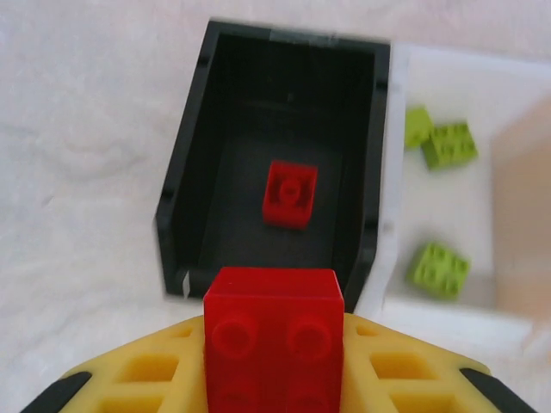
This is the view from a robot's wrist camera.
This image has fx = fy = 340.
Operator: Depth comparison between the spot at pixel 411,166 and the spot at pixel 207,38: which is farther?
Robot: The spot at pixel 411,166.
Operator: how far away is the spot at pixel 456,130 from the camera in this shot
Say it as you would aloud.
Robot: Twenty-six centimetres.
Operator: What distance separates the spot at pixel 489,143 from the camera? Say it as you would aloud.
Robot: Twenty-eight centimetres.
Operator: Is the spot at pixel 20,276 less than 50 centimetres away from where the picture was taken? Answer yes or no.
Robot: Yes.
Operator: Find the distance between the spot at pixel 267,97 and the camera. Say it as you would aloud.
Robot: Twenty-eight centimetres.
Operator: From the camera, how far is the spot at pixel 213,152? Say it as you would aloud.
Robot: Twenty-five centimetres.
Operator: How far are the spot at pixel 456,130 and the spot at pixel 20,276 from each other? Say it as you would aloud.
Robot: Thirty-five centimetres.
